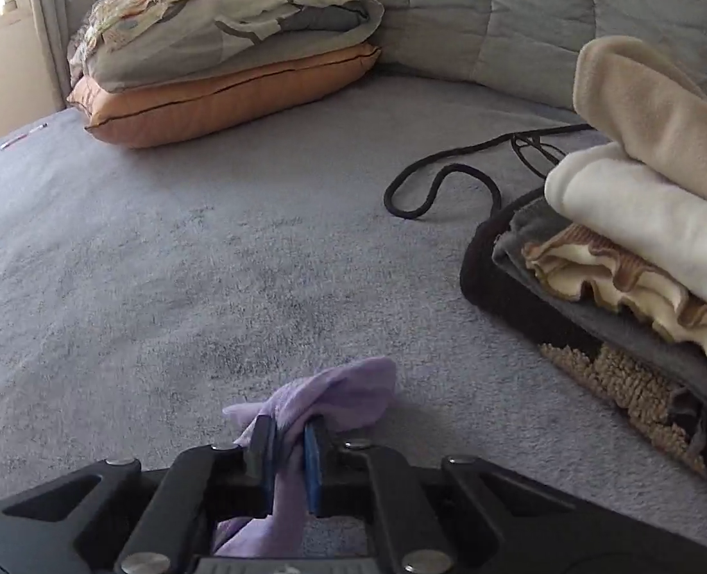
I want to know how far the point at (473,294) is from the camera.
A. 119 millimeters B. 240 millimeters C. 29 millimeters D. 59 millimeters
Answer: B. 240 millimeters
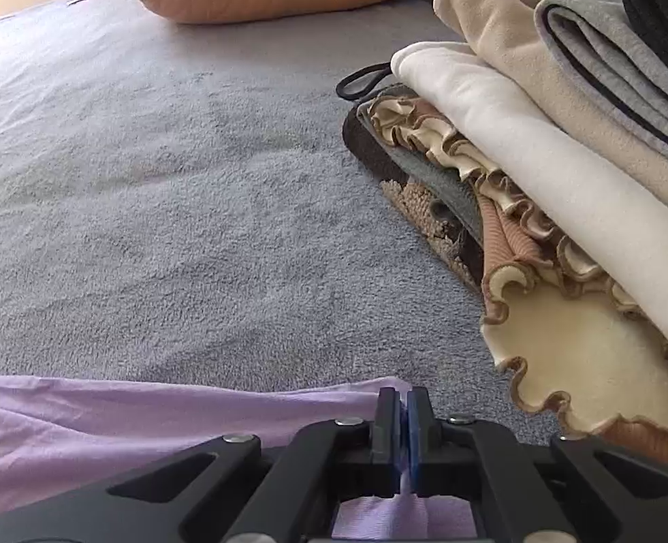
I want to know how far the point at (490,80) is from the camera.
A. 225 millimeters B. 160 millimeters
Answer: A. 225 millimeters
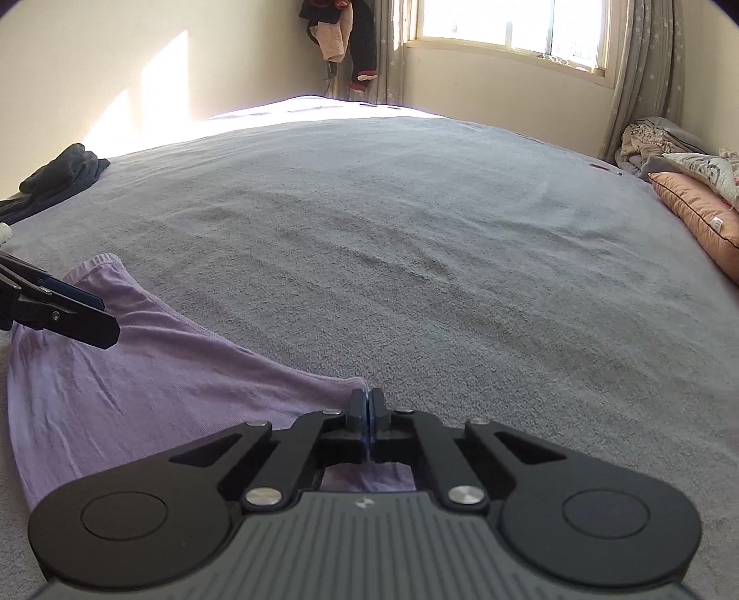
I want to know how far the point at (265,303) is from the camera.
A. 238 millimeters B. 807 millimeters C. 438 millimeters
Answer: A. 238 millimeters
